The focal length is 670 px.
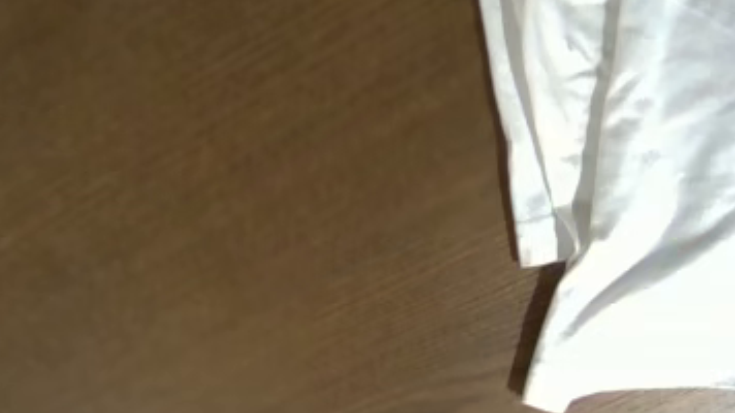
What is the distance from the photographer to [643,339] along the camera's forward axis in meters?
0.315

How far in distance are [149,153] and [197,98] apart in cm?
3.7

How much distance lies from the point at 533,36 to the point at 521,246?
0.095m

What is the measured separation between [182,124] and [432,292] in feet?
0.477

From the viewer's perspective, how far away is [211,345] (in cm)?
33.1

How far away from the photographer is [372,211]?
32.2cm

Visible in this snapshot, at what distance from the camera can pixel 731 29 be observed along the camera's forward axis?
30.0 centimetres

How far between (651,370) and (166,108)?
25.9 centimetres

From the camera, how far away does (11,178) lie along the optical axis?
32.7cm

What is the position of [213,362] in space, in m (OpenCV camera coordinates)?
(-0.078, 0.079, 0.332)

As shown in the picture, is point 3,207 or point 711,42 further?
point 3,207

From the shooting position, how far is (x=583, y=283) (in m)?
0.312

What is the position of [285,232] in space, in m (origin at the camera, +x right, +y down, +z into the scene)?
(-0.040, 0.013, 0.324)

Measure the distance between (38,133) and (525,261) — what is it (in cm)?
24.6

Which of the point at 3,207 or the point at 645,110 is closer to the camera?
the point at 645,110

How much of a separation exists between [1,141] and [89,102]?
5.2 centimetres

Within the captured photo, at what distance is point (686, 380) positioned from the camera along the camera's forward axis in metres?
0.318

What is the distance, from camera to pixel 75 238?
329mm

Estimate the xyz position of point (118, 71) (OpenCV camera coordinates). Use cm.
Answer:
(-12.2, -6.6, 31.9)

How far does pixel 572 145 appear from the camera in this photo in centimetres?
31.1
